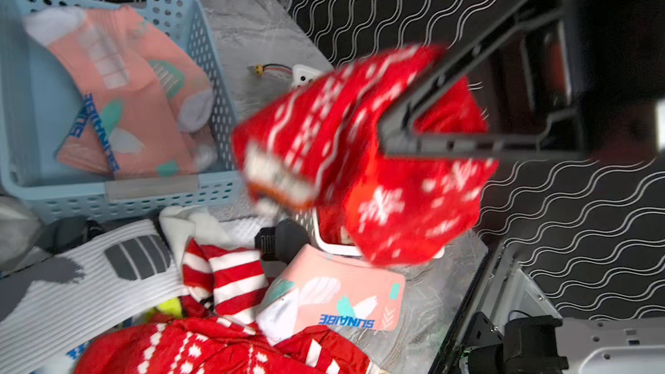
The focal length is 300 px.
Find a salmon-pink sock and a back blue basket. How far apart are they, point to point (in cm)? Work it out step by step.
Salmon-pink sock: at (133, 122), depth ≈ 33.3 cm
Back blue basket: at (37, 98), depth ≈ 34.9 cm
Offset across the image ≈ 12.6 cm
Depth offset = 34.9 − 33.3 = 1.6 cm
Distance = √(offset across the image² + depth offset²) = √(12.6² + 1.6²) = 12.7 cm
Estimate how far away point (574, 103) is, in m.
0.128
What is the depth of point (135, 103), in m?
0.339
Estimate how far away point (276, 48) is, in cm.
59.5
